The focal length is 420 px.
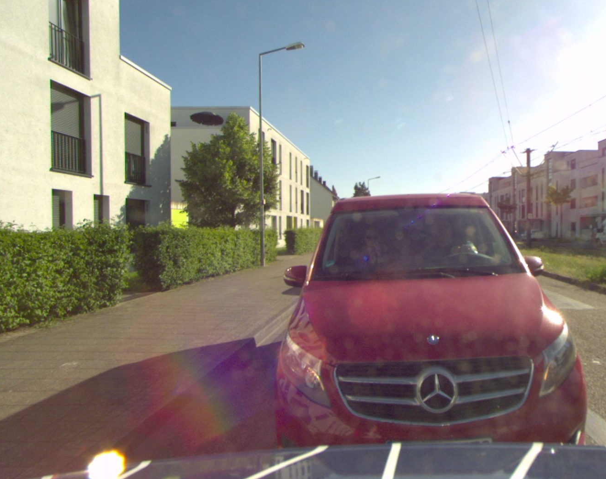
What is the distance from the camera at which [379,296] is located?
9.26 ft

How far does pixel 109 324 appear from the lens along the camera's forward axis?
789cm

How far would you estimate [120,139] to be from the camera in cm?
1530

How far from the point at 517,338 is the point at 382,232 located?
1.54 meters

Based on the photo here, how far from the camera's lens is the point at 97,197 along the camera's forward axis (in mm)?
14228

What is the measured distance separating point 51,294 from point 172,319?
5.77 ft

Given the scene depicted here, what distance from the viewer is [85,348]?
6.44 m

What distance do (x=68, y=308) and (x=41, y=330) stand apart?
455mm

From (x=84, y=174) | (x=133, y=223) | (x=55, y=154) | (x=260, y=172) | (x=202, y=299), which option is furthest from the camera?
(x=260, y=172)

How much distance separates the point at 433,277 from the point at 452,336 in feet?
5.68

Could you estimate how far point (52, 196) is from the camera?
12.9 meters

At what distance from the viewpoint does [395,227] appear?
3546 mm

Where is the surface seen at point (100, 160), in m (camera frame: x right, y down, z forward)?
(-5.74, -2.39, 14.34)

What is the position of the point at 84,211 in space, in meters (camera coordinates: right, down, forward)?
(-5.89, -0.80, 13.74)

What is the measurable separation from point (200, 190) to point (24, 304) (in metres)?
13.0

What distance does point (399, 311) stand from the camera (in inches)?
102

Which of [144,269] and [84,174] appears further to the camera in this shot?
[84,174]

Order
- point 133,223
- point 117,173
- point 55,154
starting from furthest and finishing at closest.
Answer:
1. point 133,223
2. point 117,173
3. point 55,154

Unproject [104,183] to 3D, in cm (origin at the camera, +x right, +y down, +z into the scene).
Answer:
(-570, -174, 1456)

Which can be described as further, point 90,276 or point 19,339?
point 90,276

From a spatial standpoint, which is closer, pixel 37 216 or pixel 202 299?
pixel 202 299

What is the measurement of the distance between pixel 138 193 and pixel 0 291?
10000 millimetres

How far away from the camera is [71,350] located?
6.38 m
